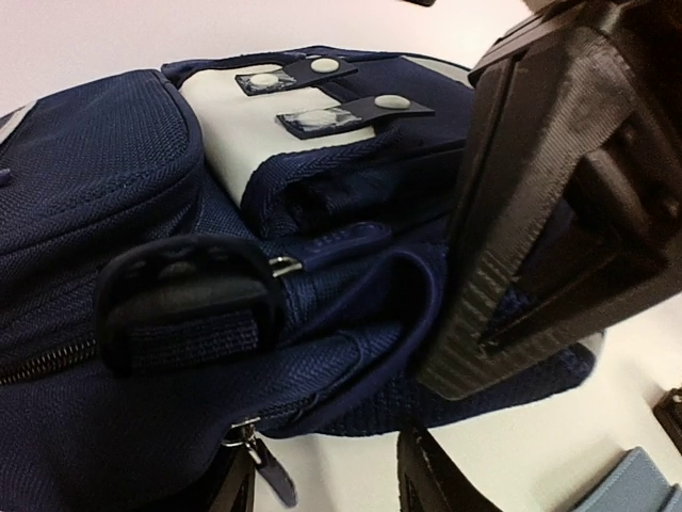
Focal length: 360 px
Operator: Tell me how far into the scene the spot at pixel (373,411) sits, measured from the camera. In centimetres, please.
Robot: approximately 8.6 centimetres
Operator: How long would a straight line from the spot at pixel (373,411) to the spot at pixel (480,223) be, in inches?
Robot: approximately 2.1 inches
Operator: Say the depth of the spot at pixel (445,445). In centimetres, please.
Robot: approximately 16.8 centimetres
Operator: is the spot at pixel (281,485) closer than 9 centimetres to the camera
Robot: no
